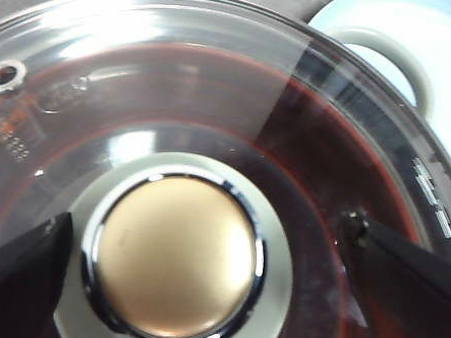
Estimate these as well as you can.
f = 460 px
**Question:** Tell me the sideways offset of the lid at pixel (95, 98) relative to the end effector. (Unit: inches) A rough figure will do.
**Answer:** left by 2

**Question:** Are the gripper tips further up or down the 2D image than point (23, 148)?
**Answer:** down

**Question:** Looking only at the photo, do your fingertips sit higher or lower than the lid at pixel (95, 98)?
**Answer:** lower

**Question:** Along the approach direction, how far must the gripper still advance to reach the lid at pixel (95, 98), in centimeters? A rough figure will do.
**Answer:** 8

